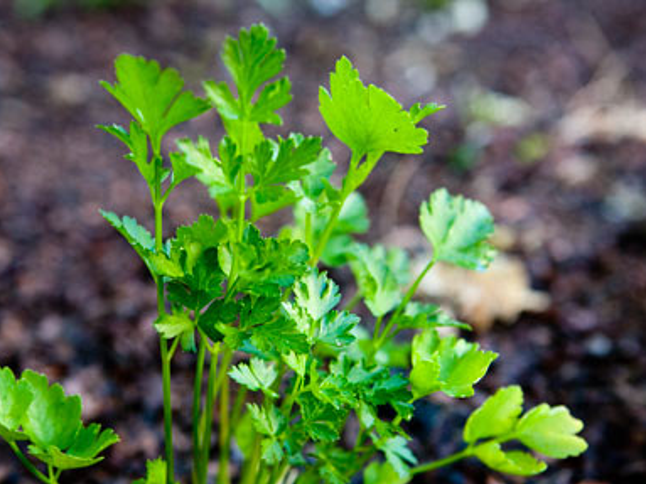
Q: If I'm looking through this camera, how far away is the green stem at pixel x=164, y=341? Measure in centimetres.
A: 28.8 cm from the camera.
Q: For this image, determine the depth of the green leaf at pixel x=366, y=115. Measure in centimetres.
A: Depth: 26.9 cm.
